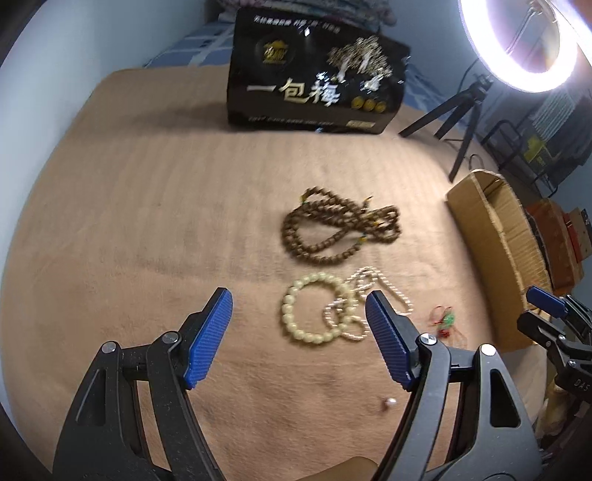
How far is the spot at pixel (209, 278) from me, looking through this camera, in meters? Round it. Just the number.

0.17

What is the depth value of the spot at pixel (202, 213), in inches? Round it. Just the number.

8

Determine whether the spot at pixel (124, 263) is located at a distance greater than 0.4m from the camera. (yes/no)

no

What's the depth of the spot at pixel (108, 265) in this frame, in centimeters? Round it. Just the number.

15

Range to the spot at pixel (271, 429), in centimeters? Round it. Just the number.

12

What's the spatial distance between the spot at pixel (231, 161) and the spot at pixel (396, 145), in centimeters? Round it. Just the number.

25

